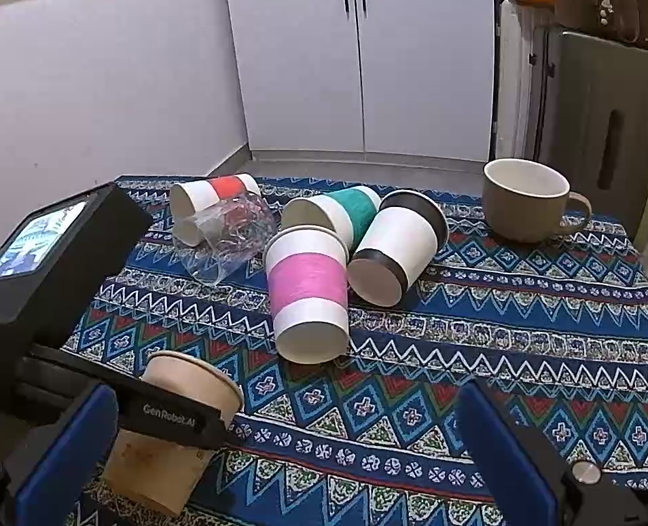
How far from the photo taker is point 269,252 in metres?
0.34

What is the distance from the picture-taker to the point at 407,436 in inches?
10.14

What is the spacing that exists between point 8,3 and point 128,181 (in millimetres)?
546

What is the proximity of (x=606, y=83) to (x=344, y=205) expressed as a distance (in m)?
0.90

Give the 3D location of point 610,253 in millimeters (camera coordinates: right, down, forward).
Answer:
(337, -13, 405)

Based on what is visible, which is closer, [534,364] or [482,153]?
[534,364]

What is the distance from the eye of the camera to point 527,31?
1028 mm

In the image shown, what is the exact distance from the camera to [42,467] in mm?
64

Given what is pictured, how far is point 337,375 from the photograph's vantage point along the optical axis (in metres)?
0.30

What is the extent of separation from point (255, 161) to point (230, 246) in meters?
1.47

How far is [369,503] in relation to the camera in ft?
0.72

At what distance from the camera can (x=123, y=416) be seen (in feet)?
0.41

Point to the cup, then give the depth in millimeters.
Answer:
(164, 473), 191 millimeters

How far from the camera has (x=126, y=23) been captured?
95.1cm

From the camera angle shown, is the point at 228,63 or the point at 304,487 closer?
the point at 304,487

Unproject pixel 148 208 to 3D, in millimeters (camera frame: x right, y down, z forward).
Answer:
(-247, -78, 549)

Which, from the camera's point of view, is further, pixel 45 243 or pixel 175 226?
pixel 175 226

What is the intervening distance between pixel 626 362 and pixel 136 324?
1.458 feet
